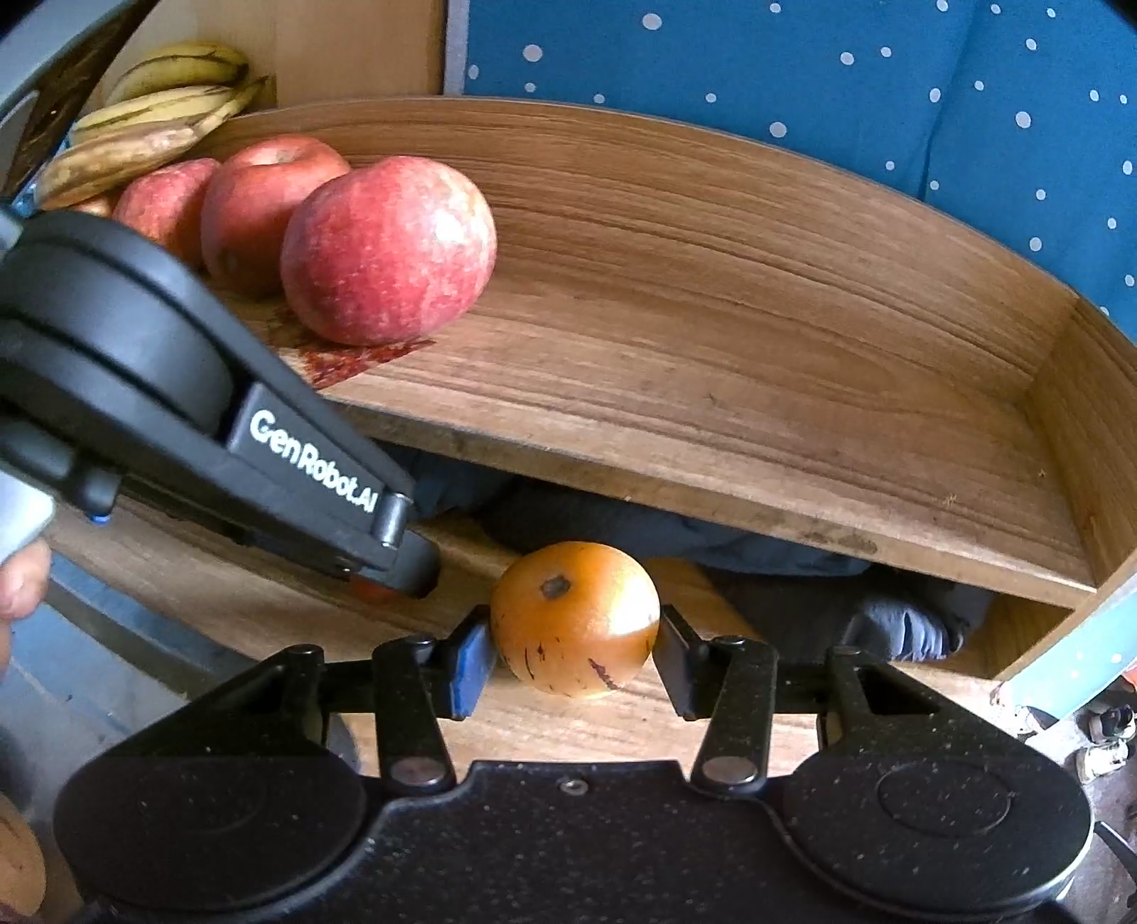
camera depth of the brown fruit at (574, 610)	4.8 in
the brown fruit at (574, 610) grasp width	1.6 in
